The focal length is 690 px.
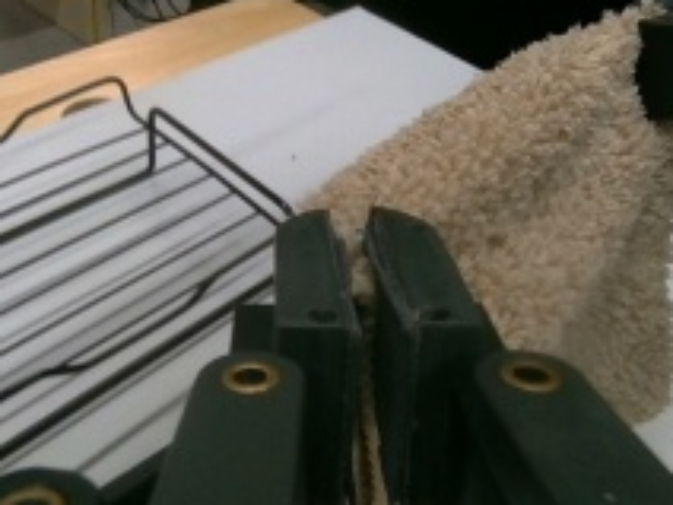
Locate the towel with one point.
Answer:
(541,214)

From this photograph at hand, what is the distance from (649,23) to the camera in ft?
0.503

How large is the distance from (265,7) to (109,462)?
45.6 cm

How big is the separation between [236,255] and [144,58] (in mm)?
237

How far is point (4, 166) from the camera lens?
0.375 metres

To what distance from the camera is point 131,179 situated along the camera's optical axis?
38.5 cm

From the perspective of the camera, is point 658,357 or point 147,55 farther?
point 147,55

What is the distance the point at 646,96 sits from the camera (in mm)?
158

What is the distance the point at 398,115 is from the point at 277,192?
123 millimetres

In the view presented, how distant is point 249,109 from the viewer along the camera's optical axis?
0.456 meters

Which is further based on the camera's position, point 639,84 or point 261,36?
point 261,36

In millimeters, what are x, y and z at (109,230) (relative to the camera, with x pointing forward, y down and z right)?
(354, -12, -120)

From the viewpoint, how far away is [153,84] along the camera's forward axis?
1.613ft

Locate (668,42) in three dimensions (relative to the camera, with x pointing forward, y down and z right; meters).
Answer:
(0.152, -0.045, 0.071)

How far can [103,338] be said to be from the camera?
304 millimetres

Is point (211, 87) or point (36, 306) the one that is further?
point (211, 87)

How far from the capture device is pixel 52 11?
1679 millimetres

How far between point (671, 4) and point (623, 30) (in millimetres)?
16
